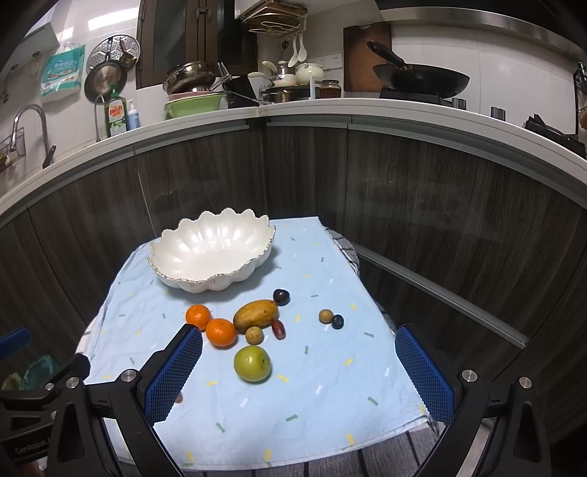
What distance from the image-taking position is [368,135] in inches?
19.05

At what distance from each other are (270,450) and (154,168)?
725mm

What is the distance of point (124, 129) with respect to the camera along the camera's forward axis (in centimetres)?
78.4

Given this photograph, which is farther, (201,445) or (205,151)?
(205,151)

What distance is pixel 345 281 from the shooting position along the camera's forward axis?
43.0 cm

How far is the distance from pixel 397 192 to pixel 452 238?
6.27 inches

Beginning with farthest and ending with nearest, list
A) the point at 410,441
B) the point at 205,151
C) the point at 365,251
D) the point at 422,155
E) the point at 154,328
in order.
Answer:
1. the point at 205,151
2. the point at 365,251
3. the point at 422,155
4. the point at 154,328
5. the point at 410,441

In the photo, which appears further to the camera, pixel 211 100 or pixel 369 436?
pixel 211 100

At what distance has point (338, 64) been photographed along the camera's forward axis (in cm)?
96.1

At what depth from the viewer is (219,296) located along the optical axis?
417 mm

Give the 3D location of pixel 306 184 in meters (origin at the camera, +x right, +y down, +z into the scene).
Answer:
(0.038, -0.165, 0.713)

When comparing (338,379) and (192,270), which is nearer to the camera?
(338,379)

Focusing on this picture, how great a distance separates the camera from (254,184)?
2.822ft

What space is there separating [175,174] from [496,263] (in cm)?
86.7

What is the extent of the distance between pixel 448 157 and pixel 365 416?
449 millimetres

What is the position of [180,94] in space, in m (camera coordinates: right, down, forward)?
(-0.477, -0.621, 0.775)

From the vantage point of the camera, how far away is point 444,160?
0.37 m

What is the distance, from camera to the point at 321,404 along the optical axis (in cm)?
23.1

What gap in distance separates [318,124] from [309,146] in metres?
0.08

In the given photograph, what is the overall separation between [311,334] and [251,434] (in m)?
0.18

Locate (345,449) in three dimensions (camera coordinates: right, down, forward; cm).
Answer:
(5.7, 22.9, 17.5)

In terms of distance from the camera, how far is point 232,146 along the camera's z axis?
74.4 centimetres

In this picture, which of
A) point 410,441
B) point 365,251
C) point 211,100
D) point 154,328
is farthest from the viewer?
point 211,100
